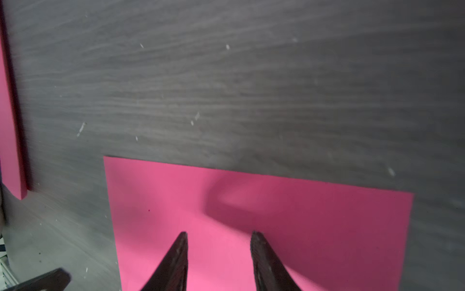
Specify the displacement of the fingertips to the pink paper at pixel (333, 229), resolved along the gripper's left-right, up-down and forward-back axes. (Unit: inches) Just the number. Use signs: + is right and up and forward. (2.0, 0.8, -0.4)
